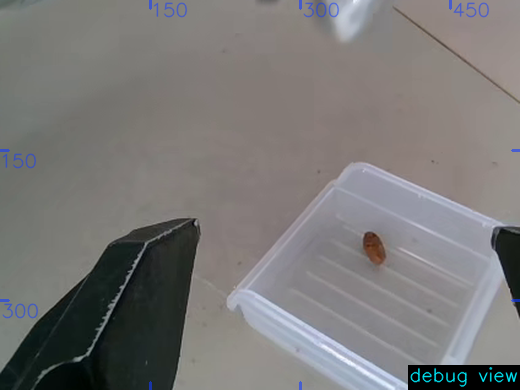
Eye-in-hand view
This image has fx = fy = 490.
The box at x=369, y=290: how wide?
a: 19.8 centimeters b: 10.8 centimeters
b
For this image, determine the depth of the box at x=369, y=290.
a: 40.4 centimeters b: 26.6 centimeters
b
